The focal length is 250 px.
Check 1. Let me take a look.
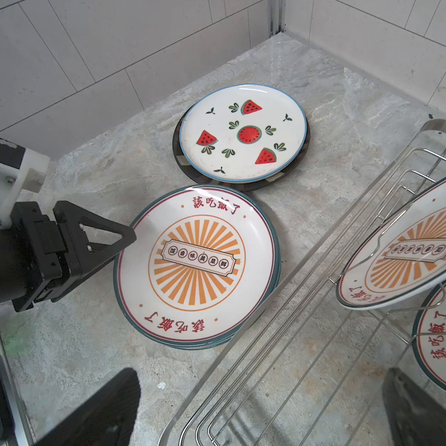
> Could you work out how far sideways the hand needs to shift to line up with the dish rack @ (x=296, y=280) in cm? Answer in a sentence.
The lateral offset of the dish rack @ (x=296, y=280) from the gripper fingertips is 5.7 cm to the right.
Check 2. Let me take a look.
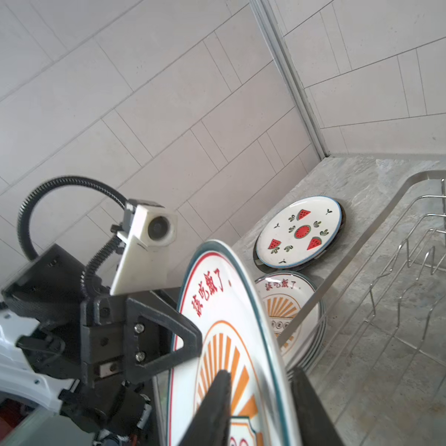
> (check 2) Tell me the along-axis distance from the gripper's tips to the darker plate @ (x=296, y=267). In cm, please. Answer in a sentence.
Looking down the gripper's axis, the fingertips are behind the darker plate @ (x=296, y=267) by 35.4 cm.
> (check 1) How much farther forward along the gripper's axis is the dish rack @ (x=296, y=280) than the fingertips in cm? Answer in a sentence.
The approach depth from the fingertips to the dish rack @ (x=296, y=280) is about 20.3 cm.
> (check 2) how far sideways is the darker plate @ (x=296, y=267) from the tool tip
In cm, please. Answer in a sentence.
The lateral shift required before the jaws line up with the darker plate @ (x=296, y=267) is 8.7 cm to the right.
